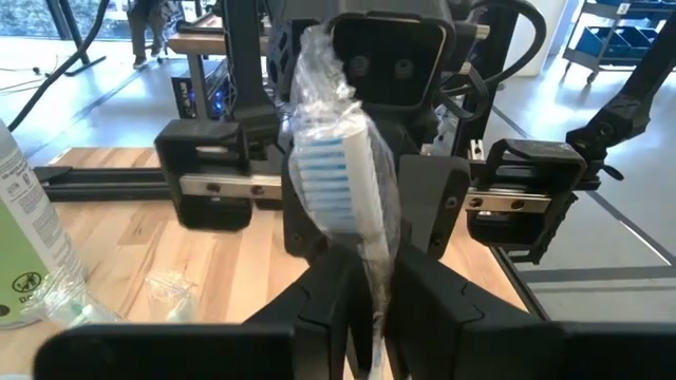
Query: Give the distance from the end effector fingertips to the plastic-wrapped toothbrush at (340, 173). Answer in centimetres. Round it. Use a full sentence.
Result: The plastic-wrapped toothbrush at (340, 173) lies roughly 4 centimetres from the fingertips.
